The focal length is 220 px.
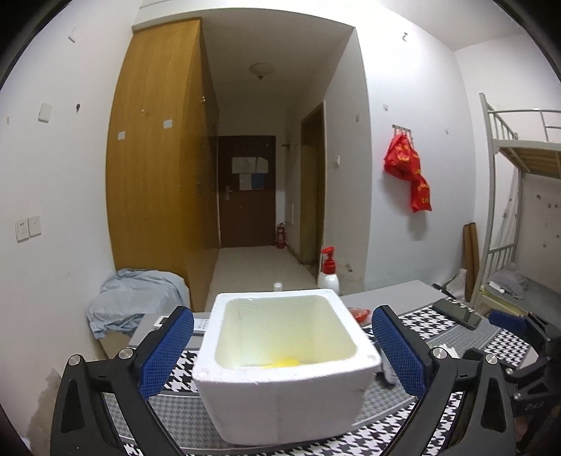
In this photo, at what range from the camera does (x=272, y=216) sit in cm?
396.3

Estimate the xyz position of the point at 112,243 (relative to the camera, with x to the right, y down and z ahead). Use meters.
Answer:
(-1.205, -0.007, 1.182)

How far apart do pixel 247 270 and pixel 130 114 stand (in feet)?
7.644

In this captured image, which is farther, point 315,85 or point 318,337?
point 315,85

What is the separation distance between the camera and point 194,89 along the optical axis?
129.1 cm

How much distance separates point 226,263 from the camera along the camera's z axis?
3.125 meters

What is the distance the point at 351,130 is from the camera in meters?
1.520

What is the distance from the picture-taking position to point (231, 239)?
3900mm

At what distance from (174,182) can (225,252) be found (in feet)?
8.261

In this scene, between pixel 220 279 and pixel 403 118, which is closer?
pixel 403 118

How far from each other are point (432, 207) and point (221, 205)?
3261 millimetres

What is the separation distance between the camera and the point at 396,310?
52.4cm

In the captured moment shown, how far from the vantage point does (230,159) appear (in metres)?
3.553

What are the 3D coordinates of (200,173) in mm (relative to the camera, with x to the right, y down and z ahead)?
(-804, -688, 1929)

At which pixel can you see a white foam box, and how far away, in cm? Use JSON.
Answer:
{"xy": [288, 386], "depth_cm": 15.8}

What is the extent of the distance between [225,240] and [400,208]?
3112 mm

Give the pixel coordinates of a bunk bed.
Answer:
(518, 147)

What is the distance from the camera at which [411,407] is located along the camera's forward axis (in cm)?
22.6

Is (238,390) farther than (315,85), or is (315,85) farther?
(315,85)
